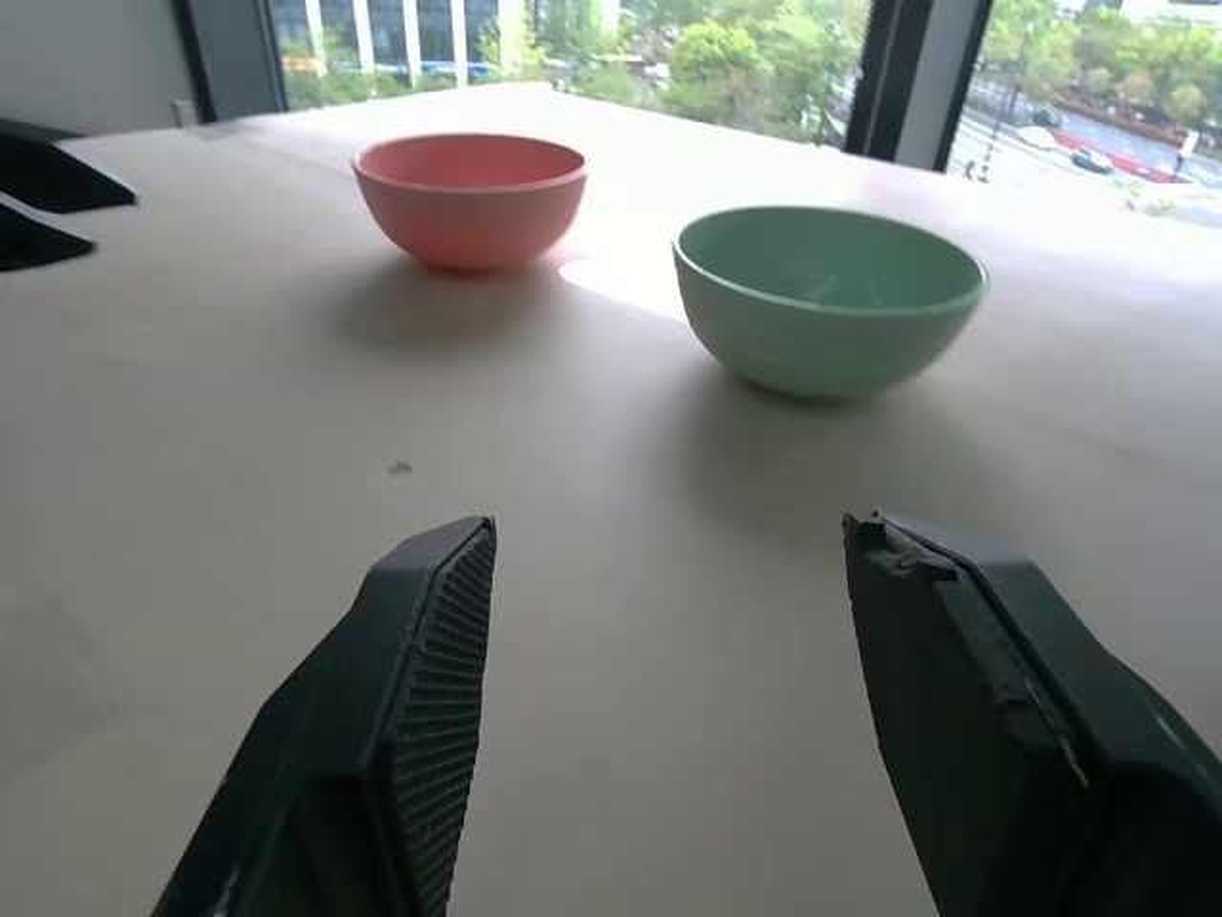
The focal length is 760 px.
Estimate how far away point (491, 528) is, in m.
0.10
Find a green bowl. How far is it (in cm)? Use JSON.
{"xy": [783, 306], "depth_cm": 28.0}
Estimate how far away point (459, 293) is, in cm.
43.6
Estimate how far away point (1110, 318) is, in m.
0.46
